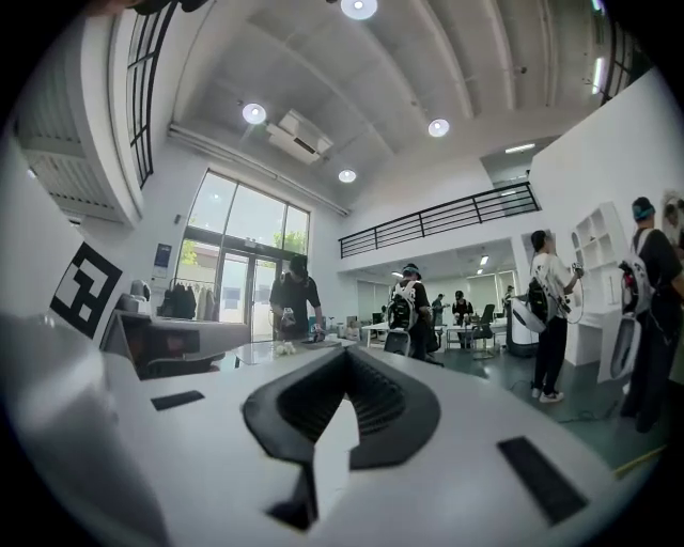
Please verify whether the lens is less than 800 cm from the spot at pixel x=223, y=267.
yes
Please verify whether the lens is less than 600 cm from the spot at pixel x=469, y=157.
yes
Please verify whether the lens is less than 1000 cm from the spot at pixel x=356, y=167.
yes
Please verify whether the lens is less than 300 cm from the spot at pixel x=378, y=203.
no
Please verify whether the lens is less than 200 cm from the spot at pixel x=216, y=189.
no
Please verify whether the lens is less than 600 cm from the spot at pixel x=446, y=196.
yes
